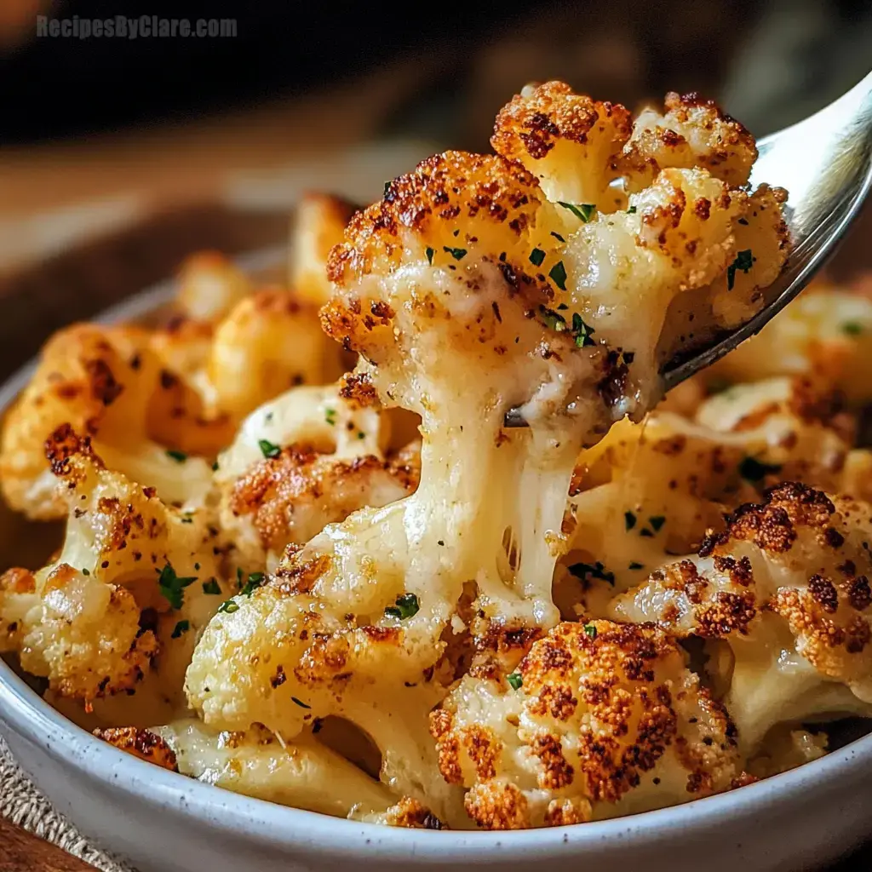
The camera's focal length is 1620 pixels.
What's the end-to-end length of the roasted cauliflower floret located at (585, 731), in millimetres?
46
